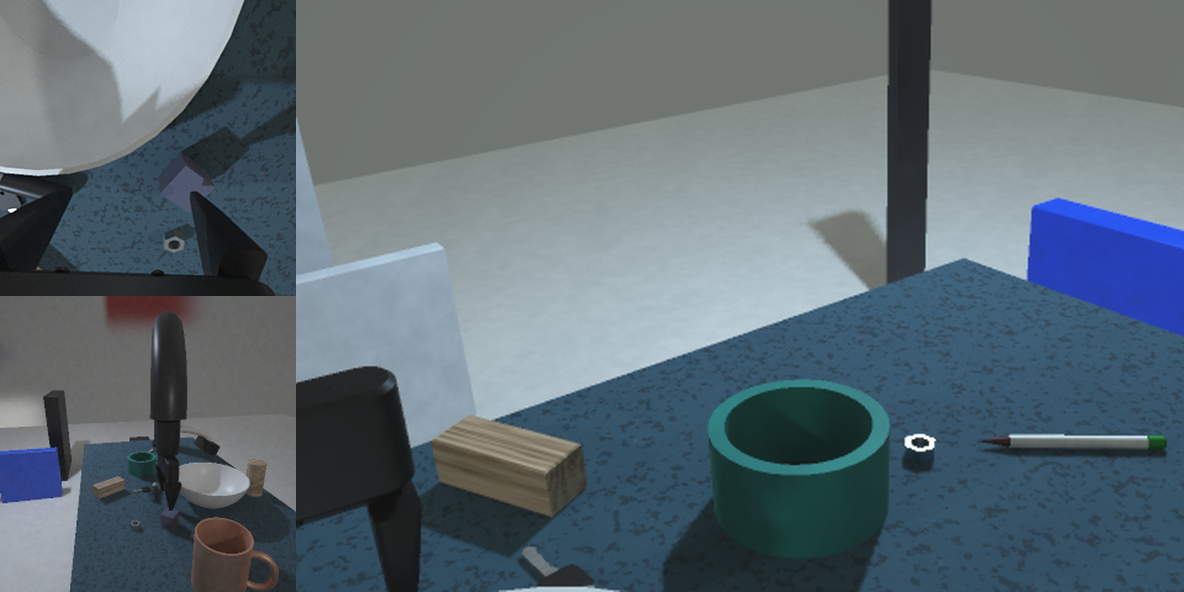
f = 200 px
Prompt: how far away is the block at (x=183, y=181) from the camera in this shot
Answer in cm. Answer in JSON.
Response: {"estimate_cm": 14.0}

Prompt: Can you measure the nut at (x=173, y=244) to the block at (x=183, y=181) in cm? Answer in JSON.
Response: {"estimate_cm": 9.1}

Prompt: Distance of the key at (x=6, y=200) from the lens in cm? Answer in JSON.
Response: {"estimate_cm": 17.8}

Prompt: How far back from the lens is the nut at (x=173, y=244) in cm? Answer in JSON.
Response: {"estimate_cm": 19.2}

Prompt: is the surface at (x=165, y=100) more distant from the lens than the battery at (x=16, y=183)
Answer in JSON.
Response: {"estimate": false}

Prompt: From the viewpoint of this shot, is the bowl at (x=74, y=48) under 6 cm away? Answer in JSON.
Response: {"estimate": false}

